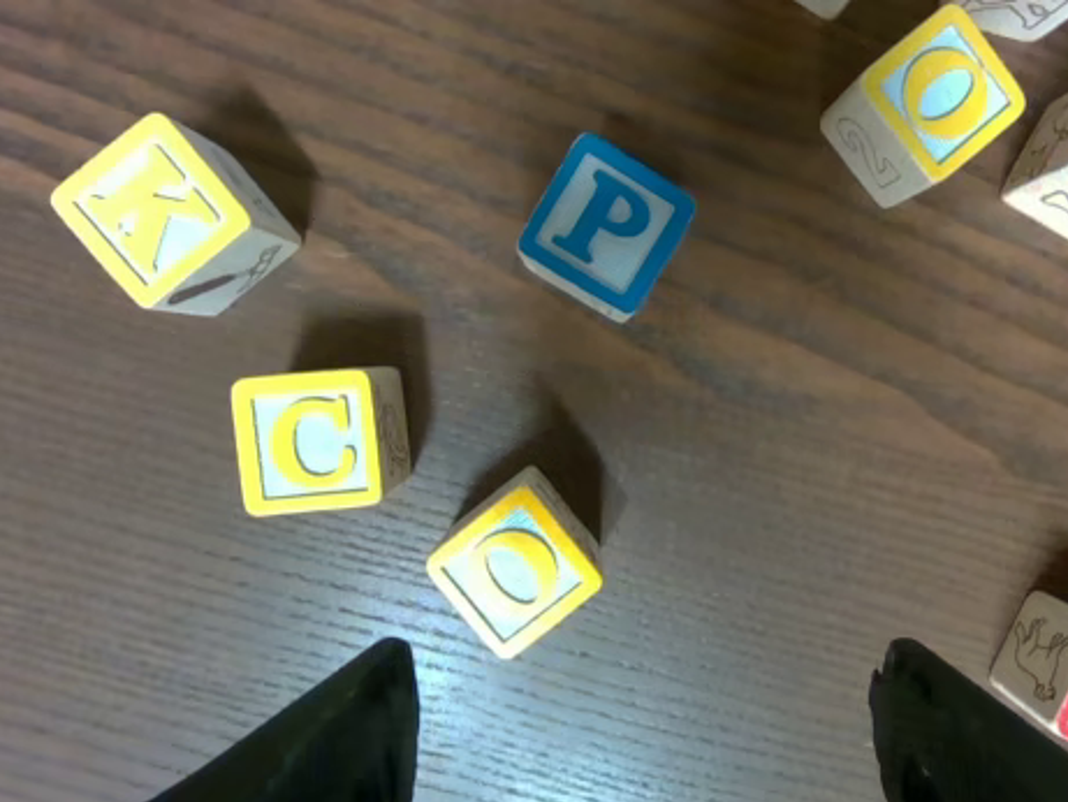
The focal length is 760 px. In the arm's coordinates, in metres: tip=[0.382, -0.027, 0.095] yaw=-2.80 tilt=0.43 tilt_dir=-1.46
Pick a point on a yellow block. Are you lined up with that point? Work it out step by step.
Yellow block: pixel (513, 571)
Going straight down, the gripper lands at: (599, 543)
Gap right in the image ≈ -0.019 m
Gap up in the image ≈ -0.004 m
Image right, in the arm's axes = (cos(yaw), sin(yaw)) = (cos(-2.80), sin(-2.80)) = (-0.942, -0.335)
Image up, in the arm's axes = (-sin(yaw), cos(yaw)) = (0.335, -0.942)
Move = gap right * image right + gap up * image up = -0.019 * (-0.942, -0.335) + (-0.004) * (0.335, -0.942) = (0.017, 0.010) m
Goal = tip + move = (0.382, -0.027) + (0.017, 0.010) = (0.399, -0.017) m
Distance to move = sqrt(0.017^2 + 0.010^2) = 0.01972 m
Lined up (within 0.02 m)? 0.01972 < 0.02, so yes
